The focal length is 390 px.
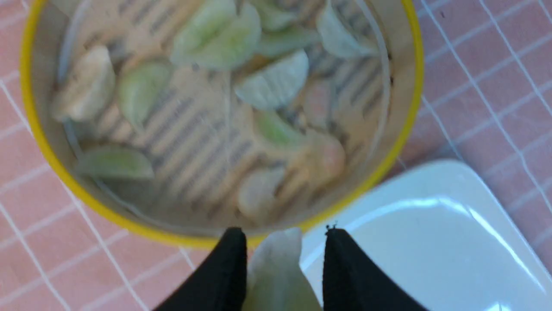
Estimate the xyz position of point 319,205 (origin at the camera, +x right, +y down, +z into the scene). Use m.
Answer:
(0.029, 0.031, 0.269)

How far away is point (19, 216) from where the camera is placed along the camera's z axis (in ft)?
0.971

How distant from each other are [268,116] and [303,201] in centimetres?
6.7

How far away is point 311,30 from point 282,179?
4.61 inches

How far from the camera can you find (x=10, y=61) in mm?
303

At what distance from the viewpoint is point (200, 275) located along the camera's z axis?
0.087m

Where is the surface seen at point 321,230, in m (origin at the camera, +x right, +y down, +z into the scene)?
(0.034, 0.055, 0.304)

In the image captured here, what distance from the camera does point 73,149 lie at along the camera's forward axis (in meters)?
0.251

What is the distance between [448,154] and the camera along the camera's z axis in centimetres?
33.6

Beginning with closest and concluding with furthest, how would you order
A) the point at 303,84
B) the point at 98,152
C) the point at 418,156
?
the point at 98,152 < the point at 303,84 < the point at 418,156

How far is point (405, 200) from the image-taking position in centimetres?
32.1

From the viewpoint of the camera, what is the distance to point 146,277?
0.303m

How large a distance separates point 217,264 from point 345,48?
0.247m

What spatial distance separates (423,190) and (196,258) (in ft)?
0.631

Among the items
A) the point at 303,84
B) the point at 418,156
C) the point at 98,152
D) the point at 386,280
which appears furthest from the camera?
the point at 418,156

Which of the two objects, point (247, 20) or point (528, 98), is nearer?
point (247, 20)

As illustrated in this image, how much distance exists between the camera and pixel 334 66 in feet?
0.983

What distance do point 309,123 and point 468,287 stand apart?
194mm

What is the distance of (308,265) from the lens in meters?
0.310

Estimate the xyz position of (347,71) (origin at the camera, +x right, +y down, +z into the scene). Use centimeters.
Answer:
(5.4, -6.8, 30.2)

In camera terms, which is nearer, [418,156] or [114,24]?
[114,24]

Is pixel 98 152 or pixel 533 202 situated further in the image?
pixel 533 202

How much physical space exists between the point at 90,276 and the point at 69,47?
0.170 m
